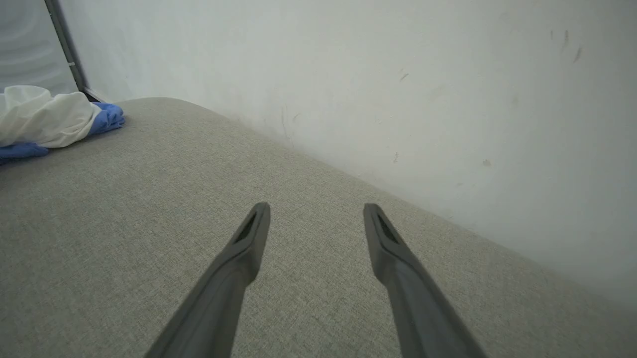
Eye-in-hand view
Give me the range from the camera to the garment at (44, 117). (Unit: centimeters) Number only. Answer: 27.8
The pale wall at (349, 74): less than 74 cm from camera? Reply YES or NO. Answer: YES
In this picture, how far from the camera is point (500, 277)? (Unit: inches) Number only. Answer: 8.8
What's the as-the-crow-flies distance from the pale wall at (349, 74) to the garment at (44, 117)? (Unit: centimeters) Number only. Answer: 40.5
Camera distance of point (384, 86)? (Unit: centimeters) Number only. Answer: 37.0
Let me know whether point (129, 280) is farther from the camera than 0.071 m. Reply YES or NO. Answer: YES
